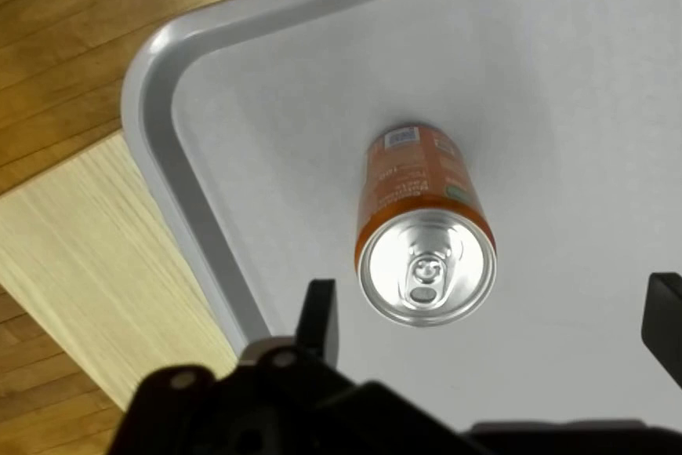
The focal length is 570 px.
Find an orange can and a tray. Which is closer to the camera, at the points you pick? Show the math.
Orange can: pixel (426, 247), depth ~ 21.8 cm
Tray: pixel (544, 55), depth ~ 28.7 cm
Compare the depths: 21.8 < 28.7
Answer: orange can
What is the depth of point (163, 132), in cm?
29.7
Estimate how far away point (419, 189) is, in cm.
22.4
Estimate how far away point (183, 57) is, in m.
0.281
